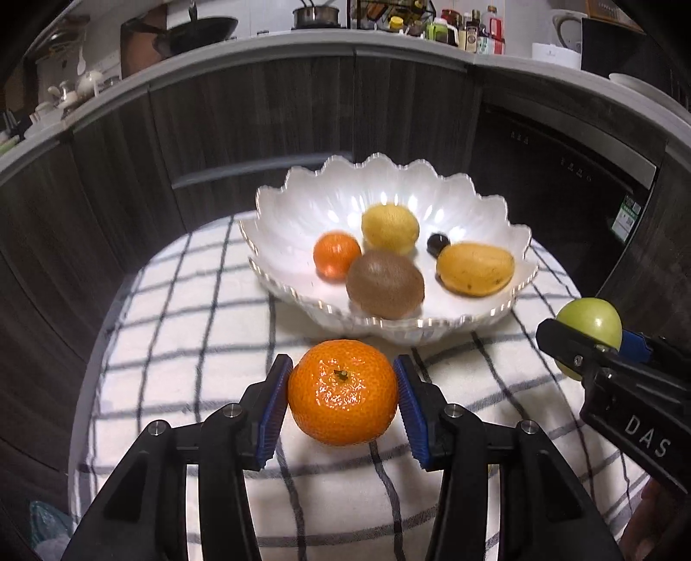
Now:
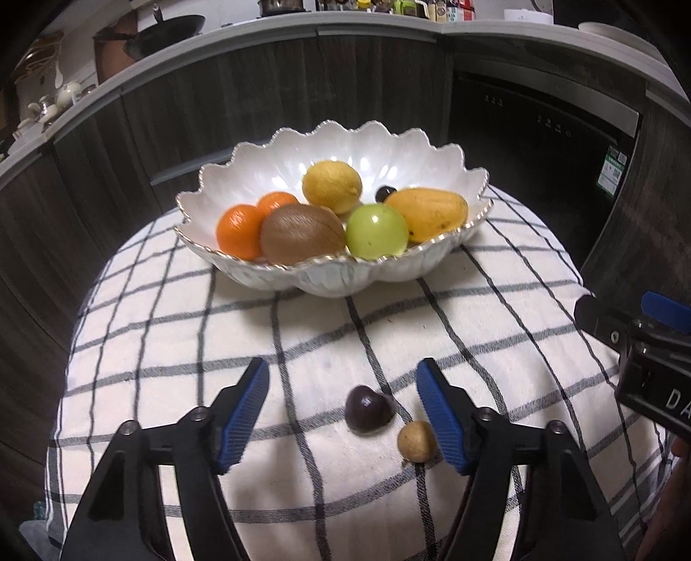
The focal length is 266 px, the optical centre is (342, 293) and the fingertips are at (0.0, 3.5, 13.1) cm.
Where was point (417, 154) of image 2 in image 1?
[463, 200]
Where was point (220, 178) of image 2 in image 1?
[277, 205]
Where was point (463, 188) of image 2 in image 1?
[507, 242]
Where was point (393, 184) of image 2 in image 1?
[442, 229]
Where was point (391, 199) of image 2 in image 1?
[449, 251]
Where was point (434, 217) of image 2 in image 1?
[491, 274]
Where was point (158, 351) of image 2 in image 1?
[219, 384]
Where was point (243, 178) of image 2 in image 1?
[298, 207]
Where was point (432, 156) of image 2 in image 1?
[478, 204]
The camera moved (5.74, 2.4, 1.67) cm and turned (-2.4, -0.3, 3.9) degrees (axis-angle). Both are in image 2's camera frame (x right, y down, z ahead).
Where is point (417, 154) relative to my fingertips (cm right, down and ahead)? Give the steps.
In image 1: (463, 200)
Lens distortion: too large to triangulate
Depth by eye ≈ 27.8 cm
Right of the camera ≈ 9.0 cm
Down from the camera ≈ -16.6 cm
Offset = (right, down, depth) - fingertips = (9.0, -16.6, 27.8) - (0.0, 3.5, 13.1) = (9.0, -20.1, 14.7) cm
Between the fingers? no
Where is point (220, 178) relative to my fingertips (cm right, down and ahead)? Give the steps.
In image 1: (277, 205)
Lens distortion: too large to triangulate
Depth by eye ≈ 25.5 cm
Right of the camera ≈ -13.6 cm
Down from the camera ≈ -12.9 cm
Offset = (right, down, depth) - fingertips = (-13.6, -12.9, 25.5) - (0.0, 3.5, 13.1) = (-13.6, -16.4, 12.4) cm
Between the fingers? no
